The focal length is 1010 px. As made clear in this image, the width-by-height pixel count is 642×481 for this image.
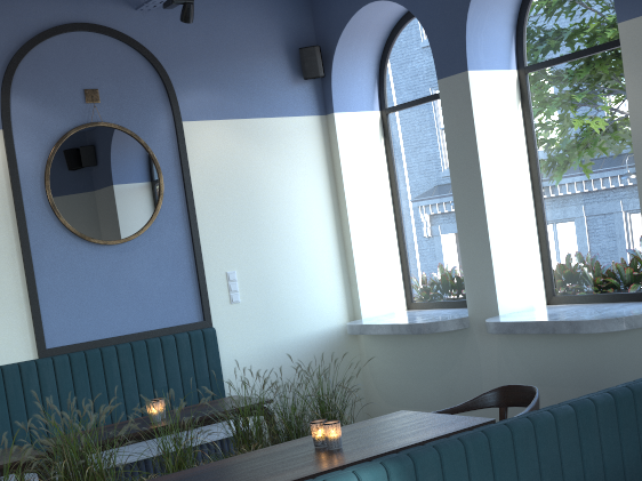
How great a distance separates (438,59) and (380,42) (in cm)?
128

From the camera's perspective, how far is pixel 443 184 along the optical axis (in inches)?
314

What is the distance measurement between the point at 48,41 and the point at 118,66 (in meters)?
0.50

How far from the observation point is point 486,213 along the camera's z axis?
6889 mm

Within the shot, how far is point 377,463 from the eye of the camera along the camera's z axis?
3.16 metres

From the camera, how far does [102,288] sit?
7154 mm

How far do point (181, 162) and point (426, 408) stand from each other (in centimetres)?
260

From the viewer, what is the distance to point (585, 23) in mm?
6634

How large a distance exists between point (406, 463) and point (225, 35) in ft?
17.4

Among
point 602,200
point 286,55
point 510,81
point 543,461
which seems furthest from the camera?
point 286,55

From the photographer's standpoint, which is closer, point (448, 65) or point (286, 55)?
point (448, 65)

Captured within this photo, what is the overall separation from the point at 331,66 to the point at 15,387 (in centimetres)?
346

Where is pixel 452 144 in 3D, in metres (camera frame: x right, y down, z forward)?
(0.93, -0.67, 7.09)

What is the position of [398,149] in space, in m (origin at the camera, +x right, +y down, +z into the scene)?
(0.64, -0.75, 8.40)

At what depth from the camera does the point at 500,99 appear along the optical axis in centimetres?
705

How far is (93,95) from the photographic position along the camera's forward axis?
7.23 metres

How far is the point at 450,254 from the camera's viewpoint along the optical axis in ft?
26.2

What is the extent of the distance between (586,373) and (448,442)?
323cm

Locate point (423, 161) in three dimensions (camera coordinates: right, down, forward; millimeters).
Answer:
(824, -631, 8145)

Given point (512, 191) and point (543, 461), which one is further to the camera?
point (512, 191)

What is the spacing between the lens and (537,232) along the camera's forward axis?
282 inches

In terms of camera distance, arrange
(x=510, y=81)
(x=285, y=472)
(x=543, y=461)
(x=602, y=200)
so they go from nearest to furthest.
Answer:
1. (x=543, y=461)
2. (x=285, y=472)
3. (x=602, y=200)
4. (x=510, y=81)
